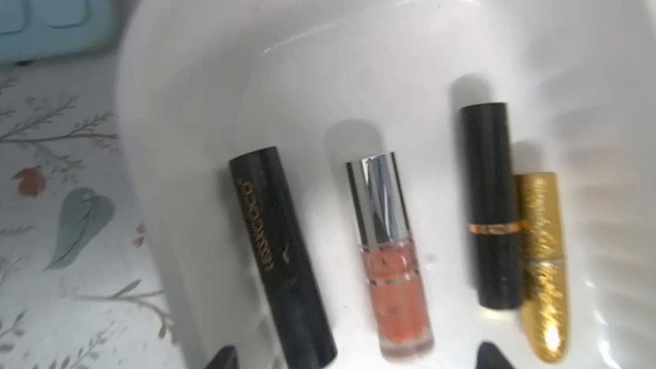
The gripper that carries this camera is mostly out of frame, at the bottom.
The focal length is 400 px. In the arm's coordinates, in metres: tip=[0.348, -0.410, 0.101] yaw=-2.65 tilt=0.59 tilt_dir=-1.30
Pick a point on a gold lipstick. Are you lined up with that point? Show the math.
Gold lipstick: pixel (542, 235)
Where the gripper would land: (328, 286)
Offset right in the picture ≈ 0.084 m
Offset up in the picture ≈ 0.021 m
Picture right, in the arm's axes = (cos(yaw), sin(yaw)) = (cos(-2.65), sin(-2.65)) = (-0.882, -0.472)
Picture up, in the arm's axes = (-sin(yaw), cos(yaw)) = (0.472, -0.882)
Move = offset right * picture right + offset up * picture up = 0.084 * (-0.882, -0.472) + 0.021 * (0.472, -0.882) = (-0.064, -0.058) m
Target = tip + move = (0.348, -0.410) + (-0.064, -0.058) = (0.284, -0.468) m
Length of the move = sqrt((-0.064)^2 + (-0.058)^2) = 0.086 m
Lined up (within 0.02 m)? 0.086 >= 0.02, so no
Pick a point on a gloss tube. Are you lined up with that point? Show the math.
Gloss tube: pixel (257, 169)
Where the gripper would land: (328, 286)
Offset right in the picture ≈ -0.028 m
Offset up in the picture ≈ 0.046 m
Picture right, in the arm's axes = (cos(yaw), sin(yaw)) = (cos(-2.65), sin(-2.65)) = (-0.882, -0.472)
Picture up, in the arm's axes = (-sin(yaw), cos(yaw)) = (0.472, -0.882)
Move = offset right * picture right + offset up * picture up = -0.028 * (-0.882, -0.472) + 0.046 * (0.472, -0.882) = (0.046, -0.027) m
Target = tip + move = (0.348, -0.410) + (0.046, -0.027) = (0.394, -0.437) m
Length of the move = sqrt(0.046^2 + (-0.027)^2) = 0.053 m
Lined up (within 0.02 m)? 0.053 >= 0.02, so no
